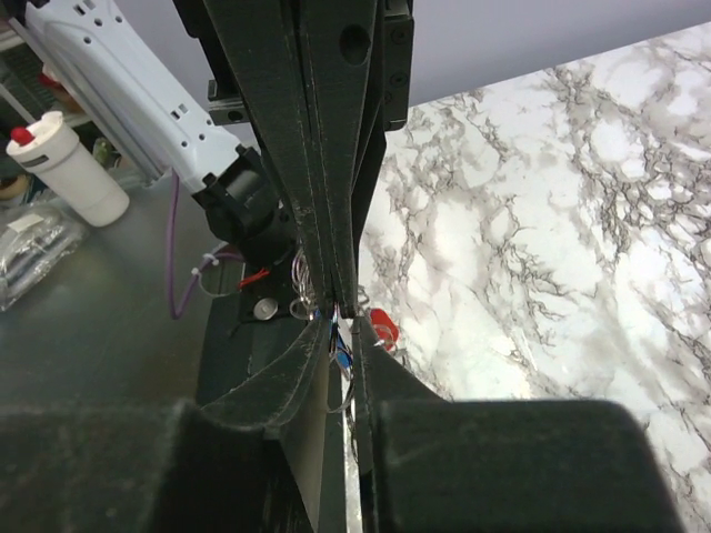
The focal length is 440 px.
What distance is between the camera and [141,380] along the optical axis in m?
0.497

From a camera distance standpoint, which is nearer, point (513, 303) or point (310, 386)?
point (310, 386)

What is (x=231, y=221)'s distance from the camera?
1.491 ft

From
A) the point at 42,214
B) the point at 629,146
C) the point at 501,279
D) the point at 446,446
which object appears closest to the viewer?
the point at 446,446

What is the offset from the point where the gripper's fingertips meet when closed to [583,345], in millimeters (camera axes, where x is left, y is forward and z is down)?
(-205, 234, 48)

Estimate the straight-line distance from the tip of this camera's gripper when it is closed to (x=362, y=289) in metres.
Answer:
0.343

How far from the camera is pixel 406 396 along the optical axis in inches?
3.12

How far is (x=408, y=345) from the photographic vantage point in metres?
0.432

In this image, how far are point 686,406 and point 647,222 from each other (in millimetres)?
193

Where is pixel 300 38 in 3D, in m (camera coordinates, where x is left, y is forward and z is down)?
(0.015, 0.114, -0.061)

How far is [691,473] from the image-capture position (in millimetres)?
306

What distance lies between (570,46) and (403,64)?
653 mm

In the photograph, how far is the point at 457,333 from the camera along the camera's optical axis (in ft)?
1.393

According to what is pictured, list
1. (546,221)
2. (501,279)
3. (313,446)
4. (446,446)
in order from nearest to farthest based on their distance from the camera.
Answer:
1. (446,446)
2. (313,446)
3. (501,279)
4. (546,221)

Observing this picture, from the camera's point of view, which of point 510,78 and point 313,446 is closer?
point 313,446

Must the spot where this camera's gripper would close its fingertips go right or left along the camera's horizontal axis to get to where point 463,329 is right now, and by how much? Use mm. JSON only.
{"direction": "right", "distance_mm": 109}

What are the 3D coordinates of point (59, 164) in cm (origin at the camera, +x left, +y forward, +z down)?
(43.2, 62.3, -15.0)

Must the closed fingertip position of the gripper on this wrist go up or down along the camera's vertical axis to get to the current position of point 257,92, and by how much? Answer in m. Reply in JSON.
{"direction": "up", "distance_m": 0.067}

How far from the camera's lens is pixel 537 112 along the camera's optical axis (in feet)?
1.949

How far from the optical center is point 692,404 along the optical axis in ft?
1.087

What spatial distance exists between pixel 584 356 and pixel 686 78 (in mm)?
430

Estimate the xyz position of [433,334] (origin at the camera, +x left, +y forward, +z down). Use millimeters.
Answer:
(-74, 432, 65)

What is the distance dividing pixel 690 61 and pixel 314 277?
685mm

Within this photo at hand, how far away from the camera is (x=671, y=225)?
43.0 centimetres

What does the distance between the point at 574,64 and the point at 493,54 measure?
0.119 metres

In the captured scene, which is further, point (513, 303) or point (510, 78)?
point (510, 78)

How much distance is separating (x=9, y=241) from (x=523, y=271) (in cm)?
72.5
